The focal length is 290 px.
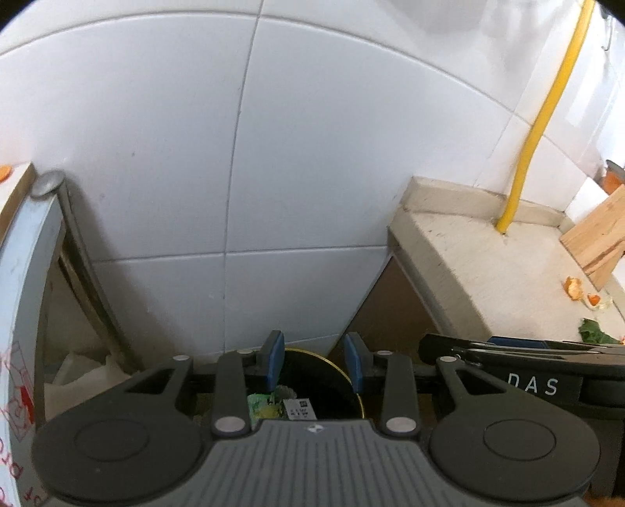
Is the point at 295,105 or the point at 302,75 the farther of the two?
the point at 295,105

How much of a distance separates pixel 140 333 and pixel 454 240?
1.490 feet

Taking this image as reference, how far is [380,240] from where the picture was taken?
385 mm

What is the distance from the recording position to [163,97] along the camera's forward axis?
0.173 metres

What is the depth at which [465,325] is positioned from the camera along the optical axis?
0.257m

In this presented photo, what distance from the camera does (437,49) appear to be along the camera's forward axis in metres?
0.191

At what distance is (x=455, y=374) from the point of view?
0.267 ft

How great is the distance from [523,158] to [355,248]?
28.7 centimetres

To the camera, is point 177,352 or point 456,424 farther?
point 177,352

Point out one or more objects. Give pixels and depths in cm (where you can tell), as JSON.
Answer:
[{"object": "white label", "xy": [300, 409], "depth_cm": 49.4}, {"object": "counter", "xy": [488, 265], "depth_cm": 30.2}, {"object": "green leaf scrap", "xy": [593, 334]}, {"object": "bin", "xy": [331, 389], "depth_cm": 49.4}]

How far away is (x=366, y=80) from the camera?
209 millimetres

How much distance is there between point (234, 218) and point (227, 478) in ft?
0.890

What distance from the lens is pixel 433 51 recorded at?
19.3 cm

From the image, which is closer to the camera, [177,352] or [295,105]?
[295,105]

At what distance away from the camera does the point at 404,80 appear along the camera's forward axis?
0.214m

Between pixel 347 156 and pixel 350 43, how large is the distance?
0.377ft

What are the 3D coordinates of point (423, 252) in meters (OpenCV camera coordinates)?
(0.126, -0.021, 0.310)

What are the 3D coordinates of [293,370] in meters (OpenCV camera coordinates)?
(-0.033, 0.185, 0.516)
